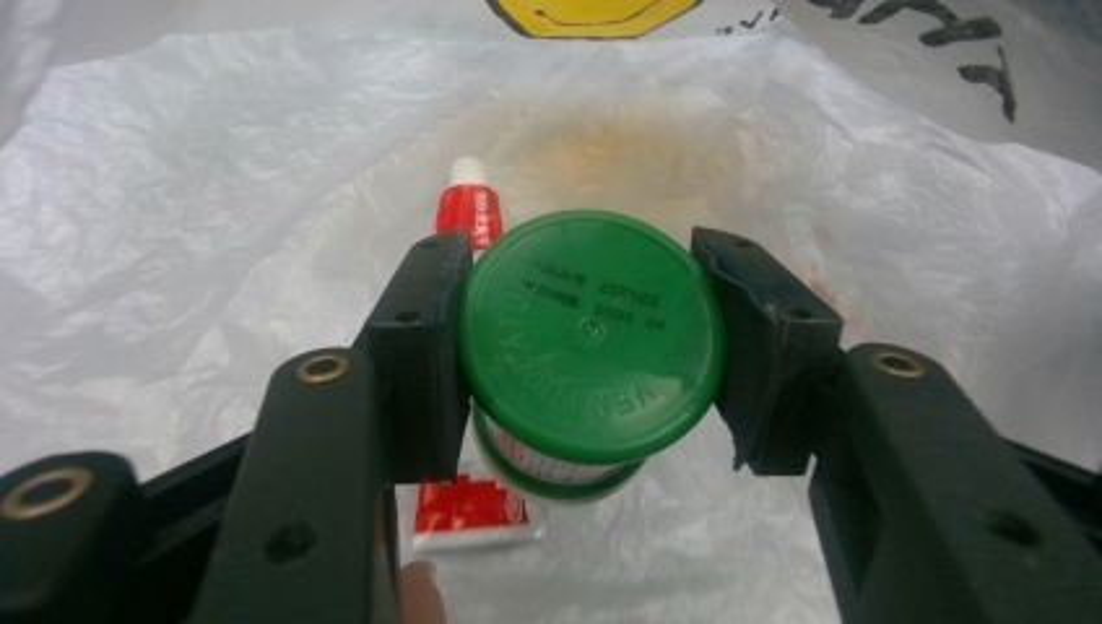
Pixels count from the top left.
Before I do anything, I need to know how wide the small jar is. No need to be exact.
35 mm.

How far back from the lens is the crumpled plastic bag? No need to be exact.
186 mm.

